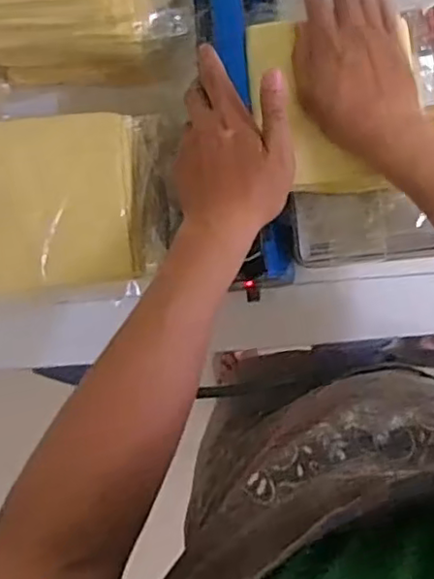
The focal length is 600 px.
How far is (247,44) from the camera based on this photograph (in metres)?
0.478

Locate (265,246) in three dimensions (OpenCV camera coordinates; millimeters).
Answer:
(44, -40, 512)

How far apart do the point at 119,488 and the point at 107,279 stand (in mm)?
178

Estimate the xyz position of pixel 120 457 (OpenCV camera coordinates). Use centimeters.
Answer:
(-5.2, 9.3, 40.9)

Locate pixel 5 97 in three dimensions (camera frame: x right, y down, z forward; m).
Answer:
(-0.208, -0.199, 0.623)

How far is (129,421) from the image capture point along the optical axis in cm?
41.6

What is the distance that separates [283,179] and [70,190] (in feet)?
0.612

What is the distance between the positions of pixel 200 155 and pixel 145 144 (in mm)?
78

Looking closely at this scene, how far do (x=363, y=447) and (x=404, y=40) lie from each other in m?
0.323

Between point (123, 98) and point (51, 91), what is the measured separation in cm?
7.0

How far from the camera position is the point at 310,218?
503 millimetres

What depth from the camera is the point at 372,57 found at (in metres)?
0.412

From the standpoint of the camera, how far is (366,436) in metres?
0.394

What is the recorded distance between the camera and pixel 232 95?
449 millimetres

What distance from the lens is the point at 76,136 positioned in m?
0.521

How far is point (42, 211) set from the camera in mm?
522

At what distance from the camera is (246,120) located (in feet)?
1.435
